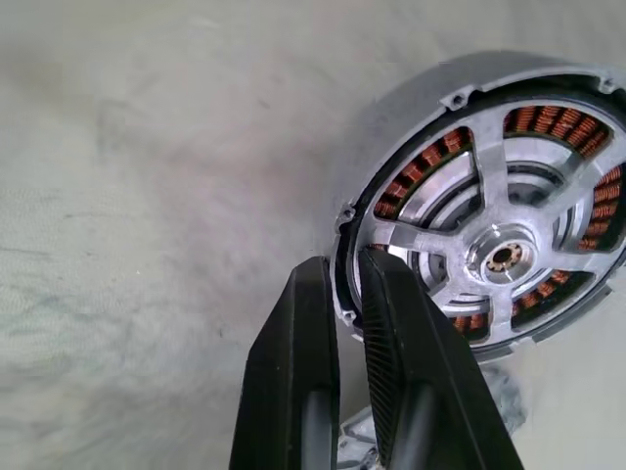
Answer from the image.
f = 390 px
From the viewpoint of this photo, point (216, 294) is 13.2 cm away.
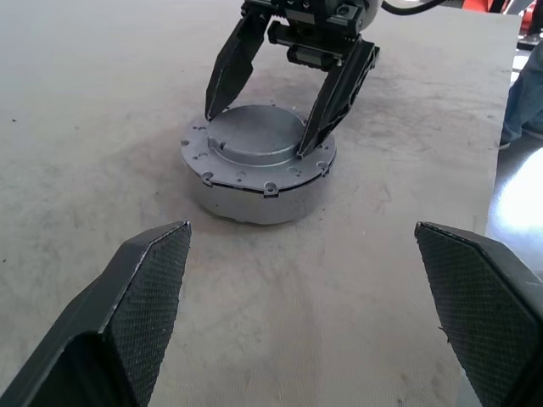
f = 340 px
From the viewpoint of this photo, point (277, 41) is 22.5 cm away.
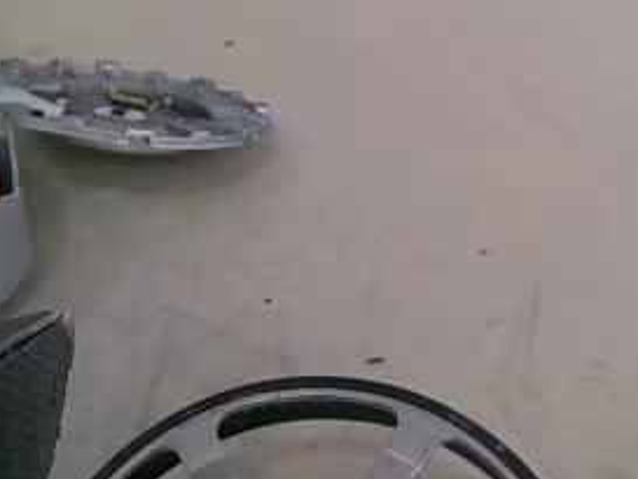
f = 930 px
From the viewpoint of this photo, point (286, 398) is 15.1 cm away.
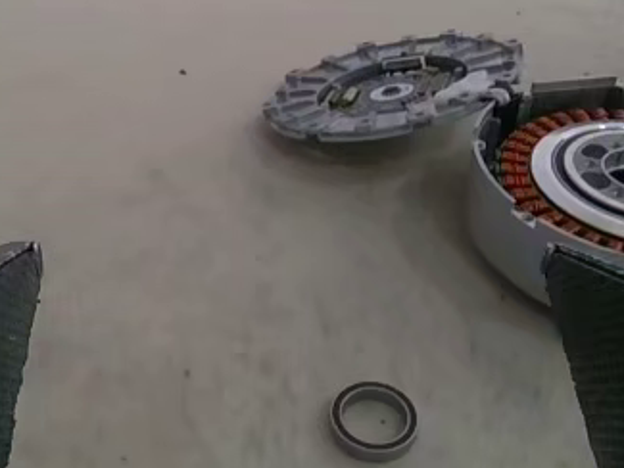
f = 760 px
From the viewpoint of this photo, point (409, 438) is 16.4 cm away.
